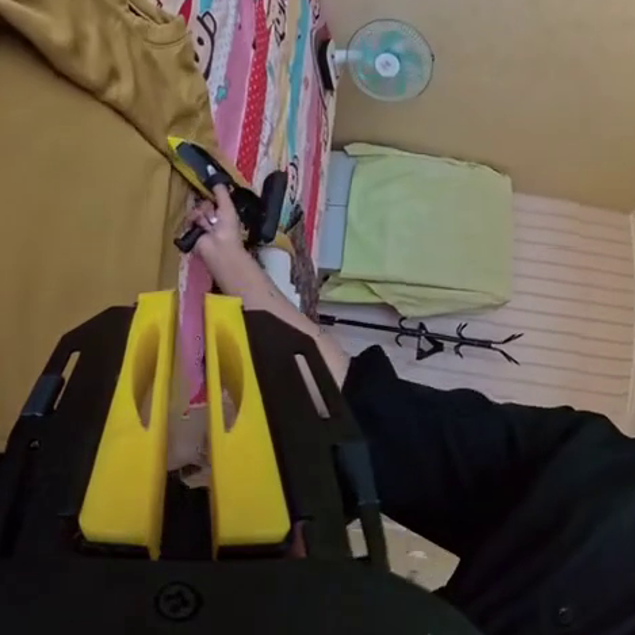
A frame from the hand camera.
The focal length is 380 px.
<question>If you measured from the camera, would the spot at pixel 196,249 or the spot at pixel 497,256 be closer? Tell me briefly.</question>
<answer>Going with the spot at pixel 196,249.</answer>
<question>Need depth of the spot at pixel 339,255 from the camera. Answer in a sentence.</question>
<answer>The depth is 2.15 m.</answer>
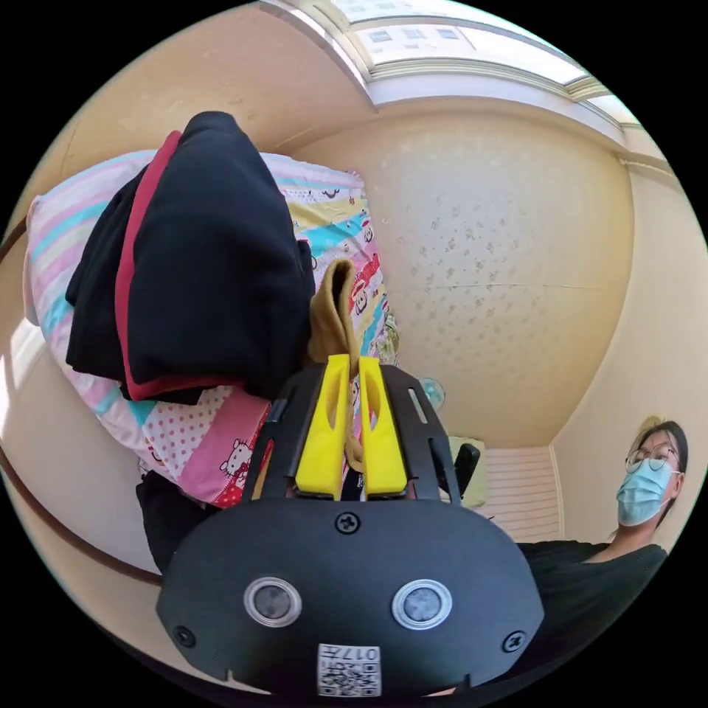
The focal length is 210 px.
<question>If you measured from the camera, would the spot at pixel 403,300 or the spot at pixel 413,243 be closer? Tell me briefly.</question>
<answer>Going with the spot at pixel 413,243.</answer>
<question>Need depth of the spot at pixel 233,429 from the camera. Answer in a sentence.</question>
<answer>The depth is 0.35 m.</answer>
